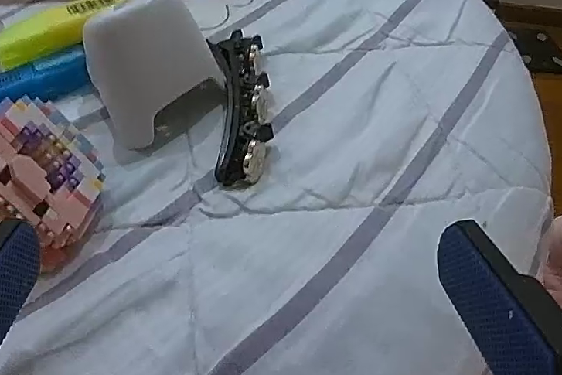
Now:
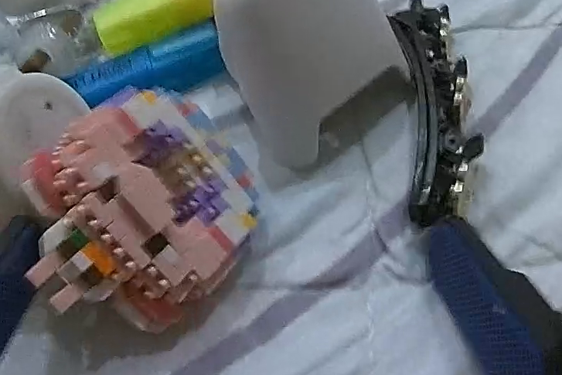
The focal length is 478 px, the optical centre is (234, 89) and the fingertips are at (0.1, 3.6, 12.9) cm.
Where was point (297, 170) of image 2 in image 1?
[139, 150]
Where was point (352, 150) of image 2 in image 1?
[181, 137]
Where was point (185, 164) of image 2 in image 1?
[51, 150]
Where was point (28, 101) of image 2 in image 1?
out of view
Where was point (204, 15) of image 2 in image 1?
[76, 41]
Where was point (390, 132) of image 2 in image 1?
[209, 125]
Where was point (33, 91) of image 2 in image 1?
out of view
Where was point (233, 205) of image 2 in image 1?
[86, 175]
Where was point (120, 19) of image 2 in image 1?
[10, 42]
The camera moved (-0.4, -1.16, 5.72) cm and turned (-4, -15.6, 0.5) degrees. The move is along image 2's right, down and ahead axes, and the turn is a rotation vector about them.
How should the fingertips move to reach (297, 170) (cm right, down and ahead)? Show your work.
Match in image 1: (139, 150)
Lens distortion: small
With the camera's turn undone = (139, 150) rotated by (4, 15.6, -0.5) degrees = (271, 116)
Disparity in y = 116 - 170 = -54 px
Pixels from centre = 116 - 89 = 27 px
Depth = (focal length × move down - pixels from centre × move ahead) / disparity = (478 × (-1.16) - 27 × 5.72) / (-54) = (-554.48 - 154.44) / (-54) = -708.92 / (-54) = 13.1 cm
Right of the camera = (x - centre x) × depth / focal length = (297 - 234) × 13.1 / 478 = 1.7 cm
Down from the camera = (y - centre y) × depth / focal length = (170 - 89) × 13.1 / 478 = 2.2 cm
Offset = (right, down, depth) - fingertips = (1.7, 2.2, 13.1) - (0.1, 3.6, 12.9) = (1.6, -1.4, 0.2) cm
Would the fingertips close on that exact spot? maybe
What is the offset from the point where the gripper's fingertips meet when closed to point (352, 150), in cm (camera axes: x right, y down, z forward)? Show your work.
Match in image 1: (181, 137)
Lens distortion: small
With the camera's turn undone = (181, 137) rotated by (4, 15.6, -0.5) degrees = (312, 103)
Disparity in y = 103 - 150 = -47 px
Pixels from centre = 103 - 89 = 14 px
Depth = (focal length × move down - pixels from centre × move ahead) / disparity = (478 × (-1.16) - 14 × 5.72) / (-47) = (-554.48 - 80.08) / (-47) = -634.56 / (-47) = 13.5 cm
Right of the camera = (x - centre x) × depth / focal length = (352 - 234) × 13.5 / 478 = 3.3 cm
Down from the camera = (y - centre y) × depth / focal length = (150 - 89) × 13.5 / 478 = 1.7 cm
Offset = (right, down, depth) - fingertips = (3.3, 1.7, 13.5) - (0.1, 3.6, 12.9) = (3.2, -1.9, 0.6) cm
Would the fingertips close on that exact spot? maybe
